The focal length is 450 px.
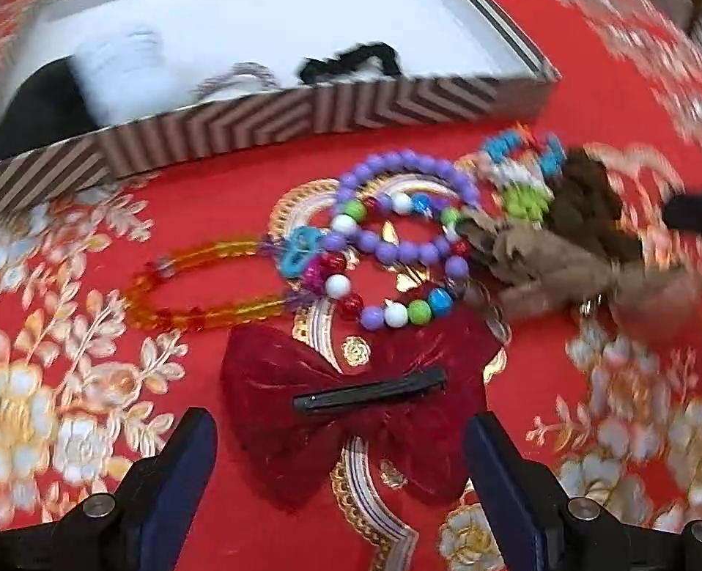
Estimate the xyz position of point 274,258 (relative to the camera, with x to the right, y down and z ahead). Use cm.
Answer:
(-3.3, -1.2, 19.2)

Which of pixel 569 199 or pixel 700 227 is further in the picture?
pixel 569 199

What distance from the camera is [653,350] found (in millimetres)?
191

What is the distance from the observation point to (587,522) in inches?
2.66

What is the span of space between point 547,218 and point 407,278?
7.6 centimetres

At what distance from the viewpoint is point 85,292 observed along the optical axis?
0.580 ft

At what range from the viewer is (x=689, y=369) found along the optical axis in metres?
0.189

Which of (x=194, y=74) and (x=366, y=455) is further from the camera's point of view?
(x=194, y=74)

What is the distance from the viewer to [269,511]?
14.8 centimetres

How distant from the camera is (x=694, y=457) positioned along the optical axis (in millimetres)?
168

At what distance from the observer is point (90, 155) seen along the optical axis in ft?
0.588

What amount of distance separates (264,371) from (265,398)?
1.1 centimetres

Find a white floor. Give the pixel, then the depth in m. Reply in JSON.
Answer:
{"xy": [265, 26], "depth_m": 0.269}

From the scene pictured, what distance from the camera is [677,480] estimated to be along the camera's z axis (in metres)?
0.163

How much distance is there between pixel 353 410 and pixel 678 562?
0.375 feet

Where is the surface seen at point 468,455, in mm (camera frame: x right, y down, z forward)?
(31, 45, 111)

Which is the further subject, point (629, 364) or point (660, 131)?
point (660, 131)

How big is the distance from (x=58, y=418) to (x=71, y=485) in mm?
29
